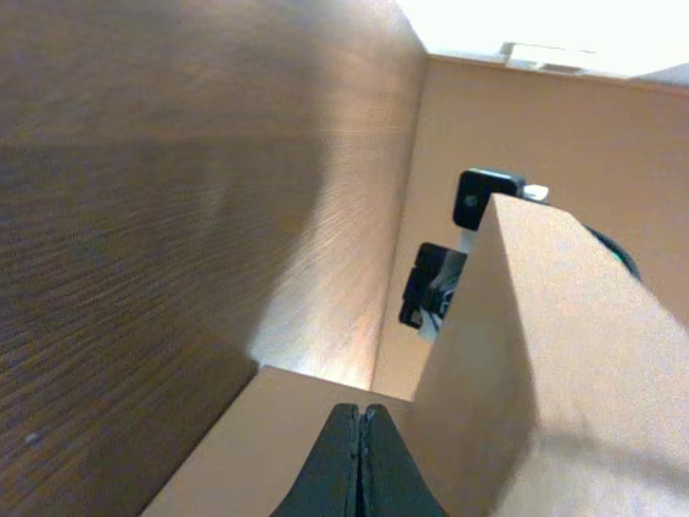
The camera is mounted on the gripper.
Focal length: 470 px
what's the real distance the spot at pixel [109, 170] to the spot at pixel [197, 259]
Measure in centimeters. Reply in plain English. That's roughly 6.5 centimeters.
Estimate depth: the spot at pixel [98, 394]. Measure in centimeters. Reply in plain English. 16.0 centimeters.
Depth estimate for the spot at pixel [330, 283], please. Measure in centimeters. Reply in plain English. About 43.0 centimeters from the camera.
